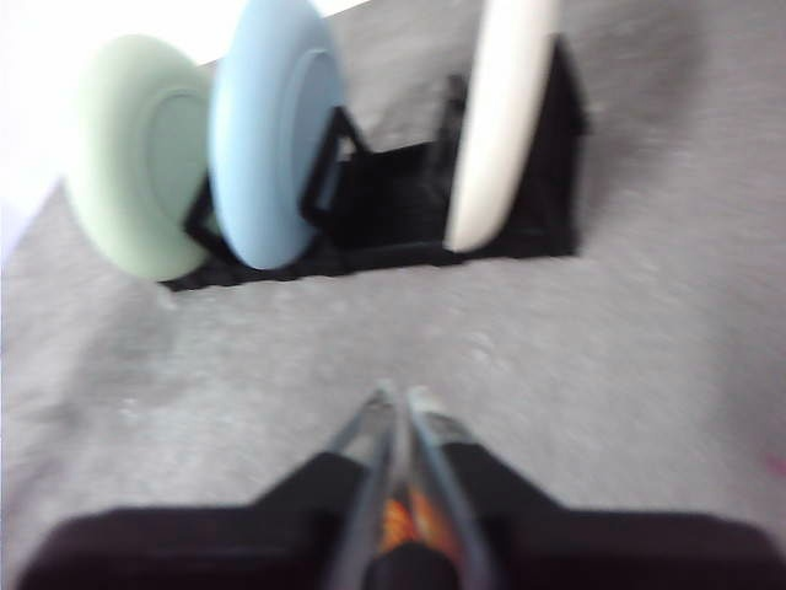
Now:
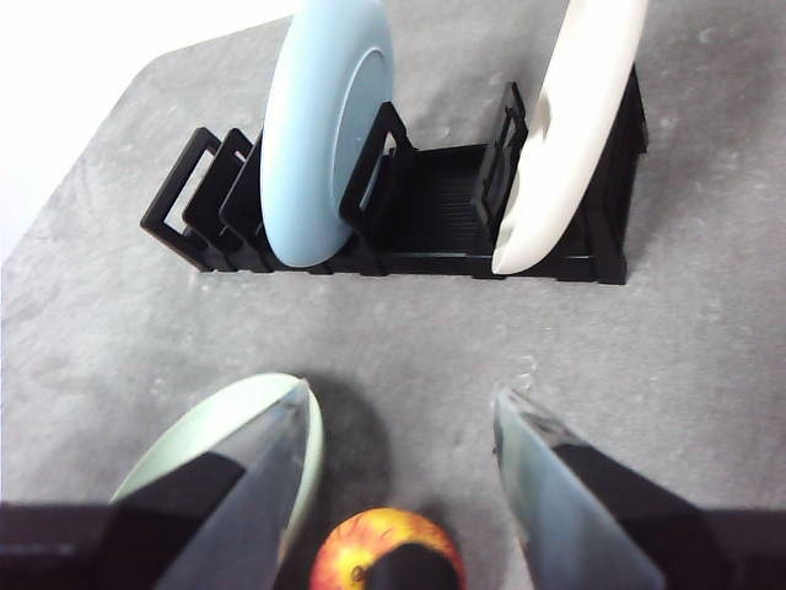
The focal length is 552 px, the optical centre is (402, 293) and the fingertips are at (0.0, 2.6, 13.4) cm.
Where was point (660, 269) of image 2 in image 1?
[601, 240]
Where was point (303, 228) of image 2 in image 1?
[260, 225]
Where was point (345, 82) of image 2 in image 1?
[288, 81]
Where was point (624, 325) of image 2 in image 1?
[571, 294]
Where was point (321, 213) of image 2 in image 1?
[278, 214]
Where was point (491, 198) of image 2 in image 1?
[443, 185]
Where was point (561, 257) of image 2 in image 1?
[514, 236]
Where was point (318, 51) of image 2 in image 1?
[259, 49]
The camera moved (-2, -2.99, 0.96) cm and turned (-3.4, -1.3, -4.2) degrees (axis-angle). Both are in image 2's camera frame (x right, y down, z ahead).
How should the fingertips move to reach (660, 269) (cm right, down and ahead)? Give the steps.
Same point in image 1: (601, 240)
Lens distortion: small
Corrected for the turn = (601, 240) rotated by (3.4, 1.3, 4.2) degrees = (621, 222)
Shift in y = 222 - 269 = -47 px
Pixels from centre = 222 - 293 = -71 px
Depth = (focal length * move down - pixels from centre * move ahead) / shift = (552 * (-2.99) - (-71) * 0.96) / (-47) = (-1650.48 - (-68.16)) / (-47) = -1582.32 / (-47) = 33.7 cm
Right of the camera: about 15.5 cm
Down from the camera: about -1.4 cm
From the fingertips = (right, down, depth) - fingertips = (15.5, -1.4, 33.7) - (0.0, 2.6, 13.4) = (15.5, -4.0, 20.3) cm
Between the fingers? no
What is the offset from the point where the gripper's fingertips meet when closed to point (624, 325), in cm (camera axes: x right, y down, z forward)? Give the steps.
Same point in image 1: (571, 294)
Lens distortion: small
Corrected for the turn = (571, 294) rotated by (3.4, 1.3, 4.2) degrees = (586, 274)
Shift in y = 274 - 325 = -51 px
Pixels from centre = 274 - 293 = -19 px
Depth = (focal length * move down - pixels from centre * move ahead) / shift = (552 * (-2.99) - (-19) * 0.96) / (-51) = (-1650.48 - (-18.24)) / (-51) = -1632.24 / (-51) = 32.0 cm
Right of the camera = (x - centre x) * depth / focal length = (624 - 402) * 32.0 / 552 = 12.9 cm
Down from the camera = (y - centre y) * depth / focal length = (325 - 293) * 32.0 / 552 = 1.9 cm
From the fingertips = (right, down, depth) - fingertips = (12.9, 1.9, 32.0) - (0.0, 2.6, 13.4) = (12.9, -0.7, 18.6) cm
Between the fingers? no
